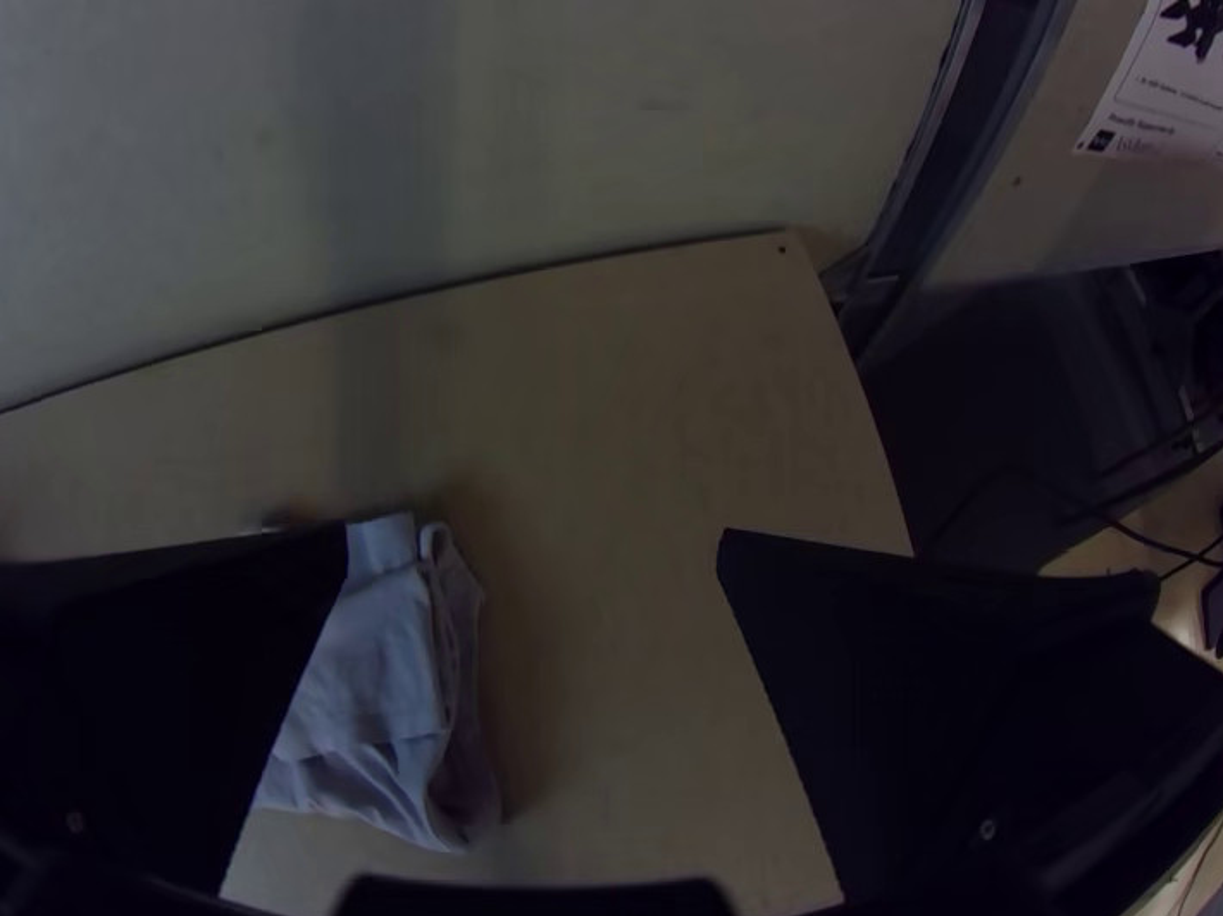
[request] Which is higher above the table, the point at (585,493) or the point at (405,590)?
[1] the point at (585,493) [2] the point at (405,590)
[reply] [2]
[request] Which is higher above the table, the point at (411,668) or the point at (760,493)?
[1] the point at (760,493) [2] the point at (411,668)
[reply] [2]
